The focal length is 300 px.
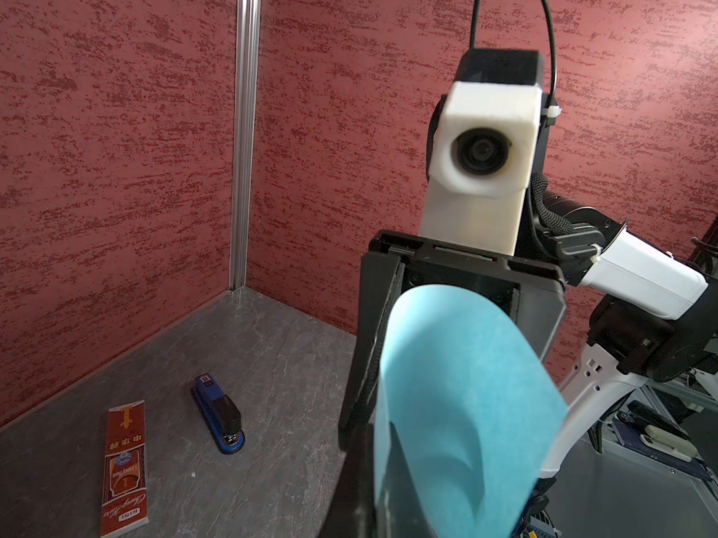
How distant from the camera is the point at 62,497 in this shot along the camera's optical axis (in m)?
0.43

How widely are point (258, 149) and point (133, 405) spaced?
58.6 cm

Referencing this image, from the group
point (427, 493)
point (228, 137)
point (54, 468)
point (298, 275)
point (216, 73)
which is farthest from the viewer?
point (298, 275)

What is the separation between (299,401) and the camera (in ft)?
2.09

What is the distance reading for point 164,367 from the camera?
2.097ft

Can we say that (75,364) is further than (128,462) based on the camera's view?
Yes

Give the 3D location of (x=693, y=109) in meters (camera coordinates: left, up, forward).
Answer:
(-0.580, 0.260, 0.492)

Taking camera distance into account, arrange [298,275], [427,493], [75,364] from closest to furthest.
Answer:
[427,493]
[75,364]
[298,275]

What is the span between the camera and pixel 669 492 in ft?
2.03

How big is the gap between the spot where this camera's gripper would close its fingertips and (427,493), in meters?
0.03

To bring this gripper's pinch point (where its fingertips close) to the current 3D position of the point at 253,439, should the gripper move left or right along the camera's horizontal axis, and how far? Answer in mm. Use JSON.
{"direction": "left", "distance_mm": 190}

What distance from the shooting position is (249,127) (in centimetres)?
77.0

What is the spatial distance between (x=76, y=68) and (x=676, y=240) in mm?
1046

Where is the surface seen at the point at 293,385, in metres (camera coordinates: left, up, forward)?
(0.139, -0.236, 0.666)

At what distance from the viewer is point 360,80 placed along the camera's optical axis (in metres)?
0.66

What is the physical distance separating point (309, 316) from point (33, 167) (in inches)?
23.43

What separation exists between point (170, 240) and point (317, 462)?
0.54 meters

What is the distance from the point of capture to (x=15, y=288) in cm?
47.1

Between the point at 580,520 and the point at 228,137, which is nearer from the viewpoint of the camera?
the point at 580,520

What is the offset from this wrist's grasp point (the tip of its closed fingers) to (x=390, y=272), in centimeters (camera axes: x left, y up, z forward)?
(-1.1, 4.8, 5.7)

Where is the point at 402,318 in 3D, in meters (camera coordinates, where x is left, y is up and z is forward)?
(-0.014, -0.015, 0.094)

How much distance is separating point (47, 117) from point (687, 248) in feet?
3.56

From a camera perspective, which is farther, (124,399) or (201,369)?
(201,369)

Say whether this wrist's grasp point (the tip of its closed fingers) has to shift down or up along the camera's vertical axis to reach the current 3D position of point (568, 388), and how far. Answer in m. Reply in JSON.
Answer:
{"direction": "down", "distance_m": 0.106}

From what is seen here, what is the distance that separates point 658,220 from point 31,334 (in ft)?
3.67

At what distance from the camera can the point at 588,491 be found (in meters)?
0.59

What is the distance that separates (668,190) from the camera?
538 mm
